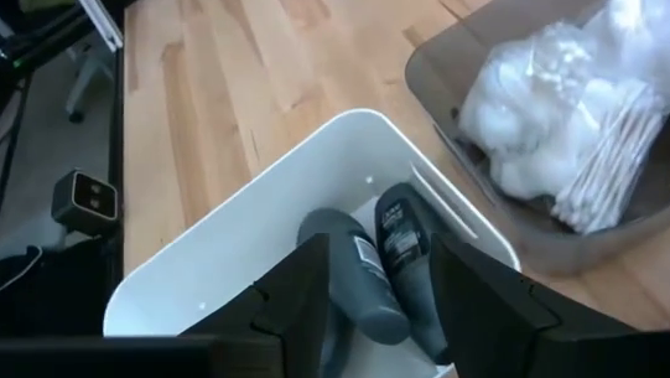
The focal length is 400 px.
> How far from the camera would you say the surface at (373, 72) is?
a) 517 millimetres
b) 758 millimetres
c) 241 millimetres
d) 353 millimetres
d
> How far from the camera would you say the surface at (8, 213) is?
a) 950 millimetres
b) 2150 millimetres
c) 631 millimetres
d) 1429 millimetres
b
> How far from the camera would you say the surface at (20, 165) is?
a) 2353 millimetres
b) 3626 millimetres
a
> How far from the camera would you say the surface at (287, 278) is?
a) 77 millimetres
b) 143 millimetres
a
